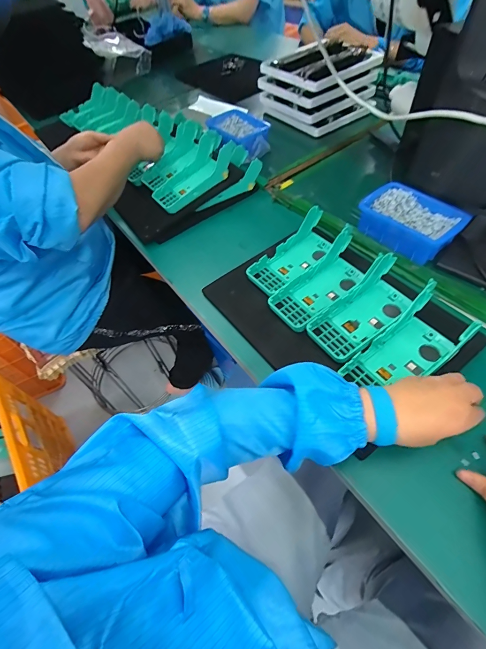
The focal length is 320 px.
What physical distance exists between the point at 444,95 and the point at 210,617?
66.5 cm

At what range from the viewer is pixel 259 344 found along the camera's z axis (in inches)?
20.45

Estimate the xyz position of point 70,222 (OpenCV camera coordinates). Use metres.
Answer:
(-0.262, -0.155, 0.491)

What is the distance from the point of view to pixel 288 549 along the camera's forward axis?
49.1cm

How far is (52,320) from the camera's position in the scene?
26.65 inches

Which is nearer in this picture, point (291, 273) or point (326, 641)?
point (326, 641)

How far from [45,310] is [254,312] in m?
0.452

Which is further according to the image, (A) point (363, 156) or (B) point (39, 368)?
(B) point (39, 368)

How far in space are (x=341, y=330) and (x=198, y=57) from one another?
4.747 feet

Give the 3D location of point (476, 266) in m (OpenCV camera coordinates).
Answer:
(0.360, -0.090, 0.499)

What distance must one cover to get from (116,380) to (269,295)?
0.643 meters

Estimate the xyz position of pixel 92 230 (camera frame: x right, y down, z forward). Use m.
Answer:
(-0.336, -0.210, 0.724)

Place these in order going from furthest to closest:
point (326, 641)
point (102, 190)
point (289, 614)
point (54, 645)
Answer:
1. point (102, 190)
2. point (326, 641)
3. point (289, 614)
4. point (54, 645)

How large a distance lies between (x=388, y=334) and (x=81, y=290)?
60.5 cm

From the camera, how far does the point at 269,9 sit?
1596mm

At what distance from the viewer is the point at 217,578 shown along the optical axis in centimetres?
27.6

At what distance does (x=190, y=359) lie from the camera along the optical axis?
38.68 inches

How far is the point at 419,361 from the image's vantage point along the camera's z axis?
1.395ft

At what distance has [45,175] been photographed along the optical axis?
1.570 ft

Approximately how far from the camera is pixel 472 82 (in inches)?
16.77

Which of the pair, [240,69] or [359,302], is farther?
[240,69]

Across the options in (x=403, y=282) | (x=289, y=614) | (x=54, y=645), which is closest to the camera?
(x=54, y=645)

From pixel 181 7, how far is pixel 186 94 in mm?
845
